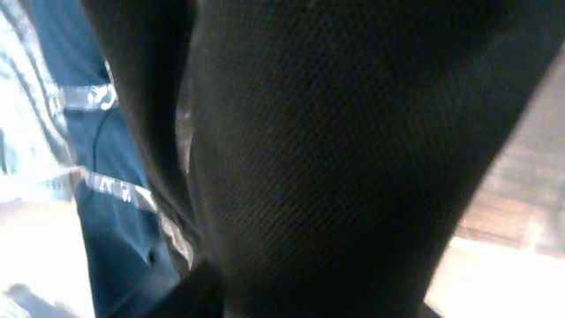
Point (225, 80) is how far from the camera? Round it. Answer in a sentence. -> The z-distance from the camera to point (225, 80) is 7 cm.
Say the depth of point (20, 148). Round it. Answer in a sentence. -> The z-distance from the camera to point (20, 148) is 28 cm.
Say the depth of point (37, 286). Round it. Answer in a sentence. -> The estimated depth of point (37, 286) from the camera is 43 cm.
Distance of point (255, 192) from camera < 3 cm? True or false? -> False.
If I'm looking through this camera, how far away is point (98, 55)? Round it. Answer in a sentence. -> By my estimate, point (98, 55) is 14 cm from the camera.
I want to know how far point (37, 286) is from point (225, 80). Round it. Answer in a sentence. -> The estimated distance from point (225, 80) to point (37, 286) is 55 cm.
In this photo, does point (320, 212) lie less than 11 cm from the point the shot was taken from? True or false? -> True.
